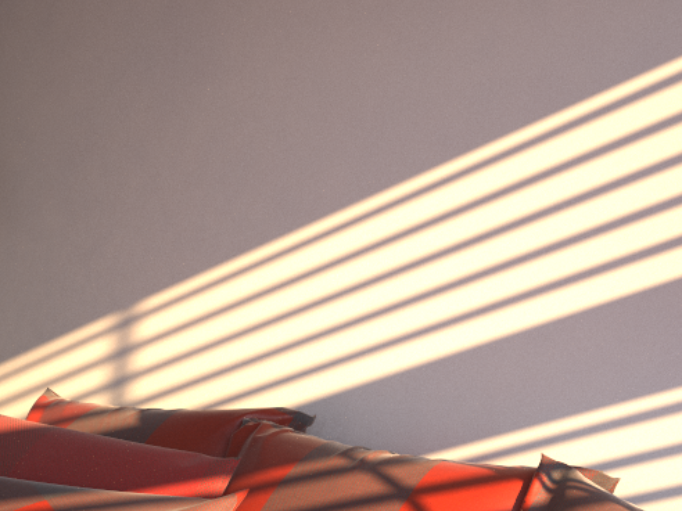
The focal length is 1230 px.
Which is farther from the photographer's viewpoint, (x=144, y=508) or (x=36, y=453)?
(x=36, y=453)

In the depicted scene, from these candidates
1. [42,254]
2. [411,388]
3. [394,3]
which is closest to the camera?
[411,388]

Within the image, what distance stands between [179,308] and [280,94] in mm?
533

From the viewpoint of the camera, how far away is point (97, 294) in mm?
3003

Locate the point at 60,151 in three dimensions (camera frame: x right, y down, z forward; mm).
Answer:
(-707, -258, 3168)

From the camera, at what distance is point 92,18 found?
3.14 m

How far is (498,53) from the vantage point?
2.30 m

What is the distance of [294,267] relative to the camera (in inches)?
101

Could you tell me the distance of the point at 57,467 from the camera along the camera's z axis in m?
2.19

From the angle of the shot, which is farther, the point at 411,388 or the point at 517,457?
the point at 411,388

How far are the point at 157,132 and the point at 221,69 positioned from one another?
238mm

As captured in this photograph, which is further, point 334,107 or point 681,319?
point 334,107

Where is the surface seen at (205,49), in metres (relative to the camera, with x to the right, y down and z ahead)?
(-0.30, -0.46, 2.84)

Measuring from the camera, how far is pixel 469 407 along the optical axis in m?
2.24

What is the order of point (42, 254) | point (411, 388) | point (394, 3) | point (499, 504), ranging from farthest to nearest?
point (42, 254), point (394, 3), point (411, 388), point (499, 504)

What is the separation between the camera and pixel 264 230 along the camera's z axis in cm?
265

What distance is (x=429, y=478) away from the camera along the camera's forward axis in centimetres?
196

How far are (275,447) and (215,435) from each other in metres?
0.21

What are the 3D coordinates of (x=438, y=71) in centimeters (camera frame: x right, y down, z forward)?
(19, -35, 239)

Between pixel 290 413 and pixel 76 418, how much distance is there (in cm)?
49

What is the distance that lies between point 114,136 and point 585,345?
141 cm

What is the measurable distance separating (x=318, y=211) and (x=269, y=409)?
0.43 metres

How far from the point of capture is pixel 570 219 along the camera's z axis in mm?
2151
